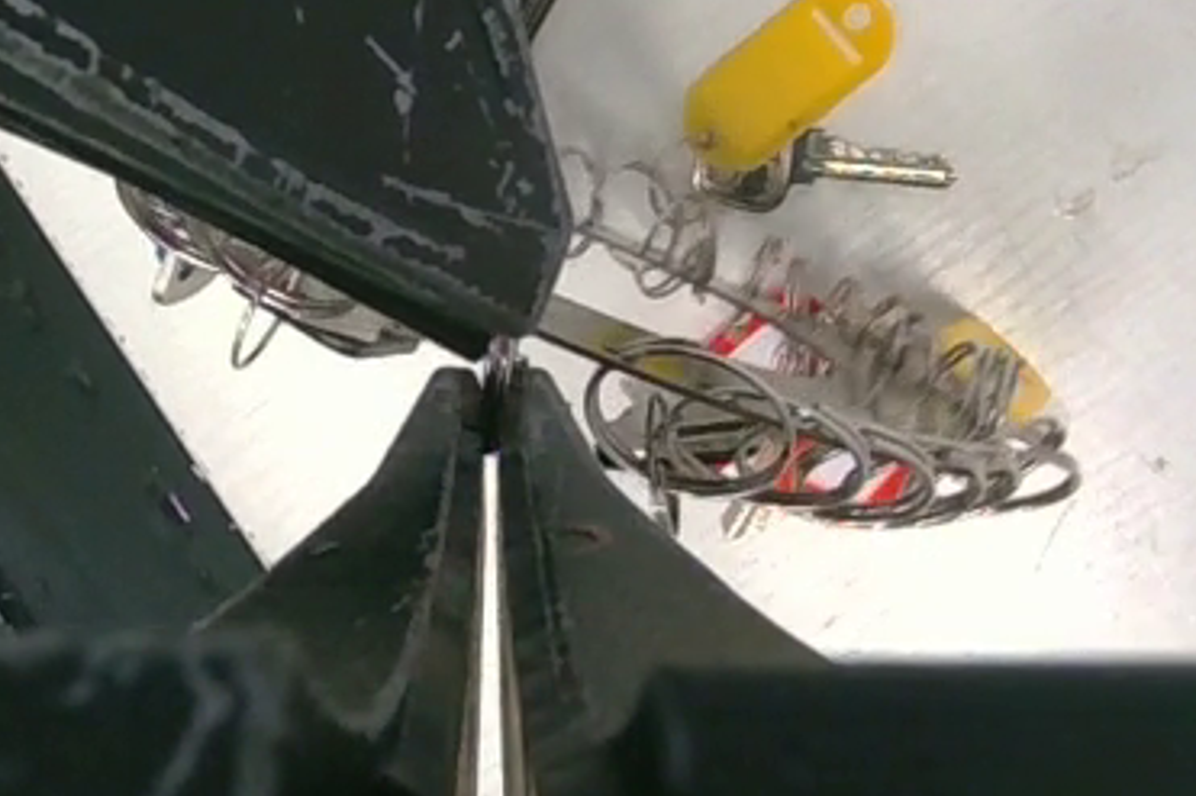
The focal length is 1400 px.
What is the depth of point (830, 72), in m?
0.29
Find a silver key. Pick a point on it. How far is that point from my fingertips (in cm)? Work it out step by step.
Where the fingertips would meet: pixel (493, 395), depth ≈ 14.9 cm
Silver key: pixel (820, 153), depth ≈ 28.9 cm
Forward = object depth − fingertip depth = 28.9 − 14.9 = 14.0 cm
Right of the fingertips ≈ 6.7 cm
Down from the fingertips ≈ -3.3 cm
Distance = √(forward² + right² + down²) = √(14.0² + 6.7² + (-3.3)²) = 15.9 cm
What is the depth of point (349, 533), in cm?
9.7
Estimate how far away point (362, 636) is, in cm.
7.7
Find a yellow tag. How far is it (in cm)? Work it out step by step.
Location: (810, 56)
Edge pixels: (695, 150), (881, 1)
Size in the image = √((881 − 695)² + (150 − 1)²) = 238 px
Actual size ≈ 4.9 cm
Distance = focal length × actual size / size in the image = 1400 × 4.9 / 238 = 28.8 cm
